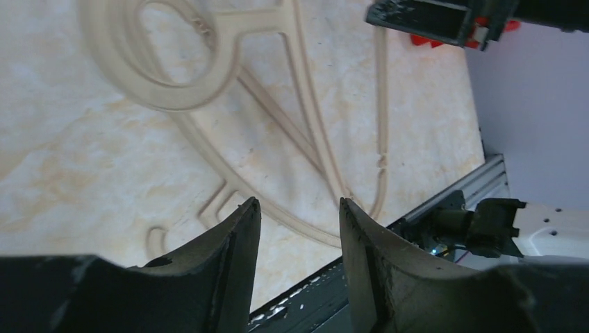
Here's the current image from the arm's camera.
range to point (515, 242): 418 mm.
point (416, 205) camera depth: 544 mm.
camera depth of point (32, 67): 255 mm.
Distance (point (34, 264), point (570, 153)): 847 mm.
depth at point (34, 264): 34 mm.
